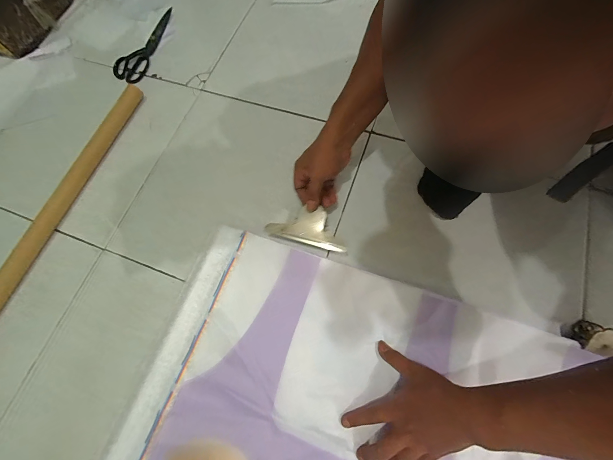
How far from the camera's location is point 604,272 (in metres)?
0.42

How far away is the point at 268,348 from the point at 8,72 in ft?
2.88

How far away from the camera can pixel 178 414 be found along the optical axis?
0.38 metres

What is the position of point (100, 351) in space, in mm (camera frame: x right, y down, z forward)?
(-330, 195, 417)

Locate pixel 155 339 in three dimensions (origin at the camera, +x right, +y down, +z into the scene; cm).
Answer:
(-24.6, 17.9, 42.2)

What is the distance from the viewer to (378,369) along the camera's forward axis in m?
0.39

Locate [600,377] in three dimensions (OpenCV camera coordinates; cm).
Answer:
(25.5, 12.8, 22.6)

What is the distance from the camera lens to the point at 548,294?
0.41 meters

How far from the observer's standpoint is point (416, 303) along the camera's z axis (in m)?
0.40

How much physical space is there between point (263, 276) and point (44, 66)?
0.75 meters

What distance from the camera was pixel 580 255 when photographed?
1.412 ft

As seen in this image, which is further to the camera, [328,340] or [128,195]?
[128,195]

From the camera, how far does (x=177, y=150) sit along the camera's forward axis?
21.00 inches

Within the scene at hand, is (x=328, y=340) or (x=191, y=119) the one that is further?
(x=191, y=119)

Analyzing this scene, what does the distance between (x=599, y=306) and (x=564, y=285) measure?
0.05 m

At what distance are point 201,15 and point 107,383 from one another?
2.766 ft

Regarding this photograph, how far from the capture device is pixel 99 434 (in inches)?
14.86

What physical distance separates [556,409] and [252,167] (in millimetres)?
526

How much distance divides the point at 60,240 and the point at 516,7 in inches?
30.86

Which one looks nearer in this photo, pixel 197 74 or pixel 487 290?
pixel 487 290

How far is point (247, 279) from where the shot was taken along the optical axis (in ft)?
1.43

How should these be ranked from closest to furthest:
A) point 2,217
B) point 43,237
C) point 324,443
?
point 324,443 < point 43,237 < point 2,217

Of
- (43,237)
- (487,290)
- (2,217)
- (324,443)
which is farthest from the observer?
(2,217)
